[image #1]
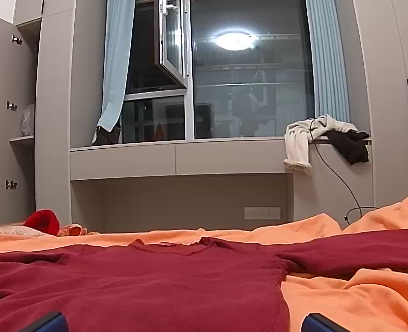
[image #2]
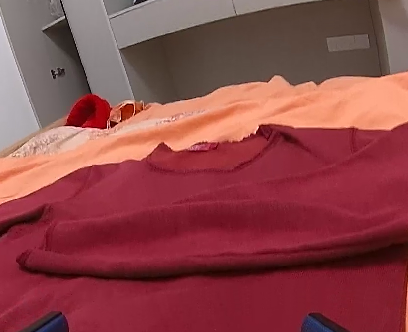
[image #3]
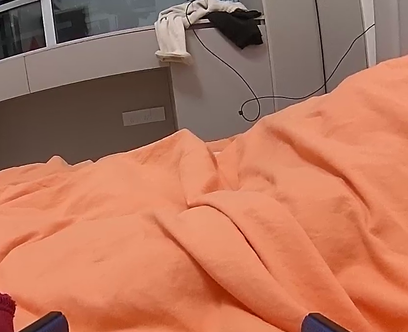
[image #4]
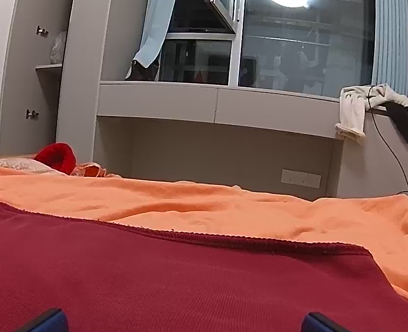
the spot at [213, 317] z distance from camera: 0.16 m
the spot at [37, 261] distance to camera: 0.21 m
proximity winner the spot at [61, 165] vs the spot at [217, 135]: the spot at [61, 165]
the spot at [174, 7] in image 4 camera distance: 2.62 m
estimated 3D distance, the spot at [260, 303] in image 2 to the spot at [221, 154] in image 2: 0.25 m
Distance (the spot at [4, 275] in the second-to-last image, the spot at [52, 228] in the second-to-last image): 0.10 m
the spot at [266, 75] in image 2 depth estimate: 2.27 m
